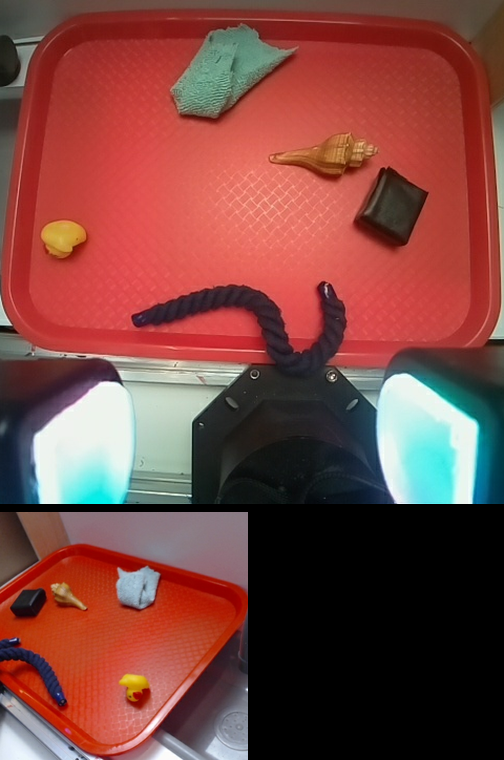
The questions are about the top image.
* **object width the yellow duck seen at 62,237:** 3cm
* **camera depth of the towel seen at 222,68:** 30cm
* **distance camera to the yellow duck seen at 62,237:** 28cm
